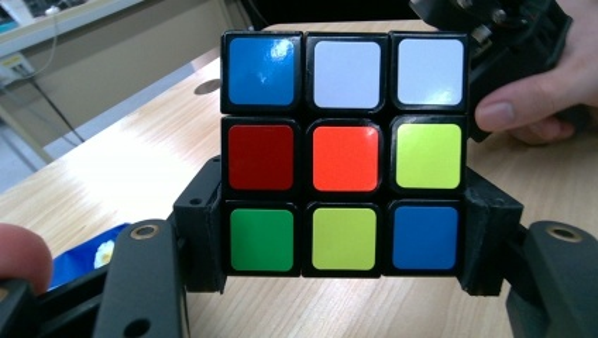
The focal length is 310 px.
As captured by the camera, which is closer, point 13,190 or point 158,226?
point 158,226

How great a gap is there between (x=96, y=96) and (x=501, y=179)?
1.60 meters

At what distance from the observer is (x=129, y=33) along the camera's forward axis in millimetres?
1405

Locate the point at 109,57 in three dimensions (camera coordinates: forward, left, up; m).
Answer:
(1.370, 0.854, 0.506)

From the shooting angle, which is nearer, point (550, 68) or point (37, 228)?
point (550, 68)

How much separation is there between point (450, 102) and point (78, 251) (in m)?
0.23

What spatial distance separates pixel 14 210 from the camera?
0.34 m

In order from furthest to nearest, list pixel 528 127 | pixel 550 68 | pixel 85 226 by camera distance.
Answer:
pixel 85 226, pixel 528 127, pixel 550 68

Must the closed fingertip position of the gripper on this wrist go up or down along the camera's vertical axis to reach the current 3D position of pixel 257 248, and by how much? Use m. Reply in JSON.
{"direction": "down", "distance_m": 0.019}

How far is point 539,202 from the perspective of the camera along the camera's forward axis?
19.2cm

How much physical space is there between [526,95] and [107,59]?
5.297 feet

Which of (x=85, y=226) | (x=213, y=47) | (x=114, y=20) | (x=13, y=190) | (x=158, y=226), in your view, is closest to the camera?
(x=158, y=226)

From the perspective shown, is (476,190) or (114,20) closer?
(476,190)

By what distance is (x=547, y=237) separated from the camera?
64mm

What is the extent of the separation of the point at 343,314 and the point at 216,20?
190.4 cm

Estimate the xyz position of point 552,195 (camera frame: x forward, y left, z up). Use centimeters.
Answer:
(19.3, -16.2, -1.7)

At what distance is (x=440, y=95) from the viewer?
0.251 ft

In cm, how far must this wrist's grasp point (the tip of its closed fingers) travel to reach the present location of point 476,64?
14.1

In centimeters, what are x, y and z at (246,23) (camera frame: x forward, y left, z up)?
(184.8, 31.8, 88.5)

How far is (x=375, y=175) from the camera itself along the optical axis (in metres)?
0.08

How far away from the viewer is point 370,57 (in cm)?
7.5

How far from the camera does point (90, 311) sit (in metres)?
0.06

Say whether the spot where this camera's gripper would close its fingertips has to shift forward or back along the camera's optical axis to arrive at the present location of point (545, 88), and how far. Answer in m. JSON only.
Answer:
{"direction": "forward", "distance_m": 0.058}

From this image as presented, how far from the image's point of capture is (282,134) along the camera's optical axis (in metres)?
0.08

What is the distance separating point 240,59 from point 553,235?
0.08m

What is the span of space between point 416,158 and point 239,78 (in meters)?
0.05

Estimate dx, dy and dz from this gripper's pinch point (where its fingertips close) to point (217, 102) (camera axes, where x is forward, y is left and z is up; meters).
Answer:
(0.308, 0.120, 0.094)
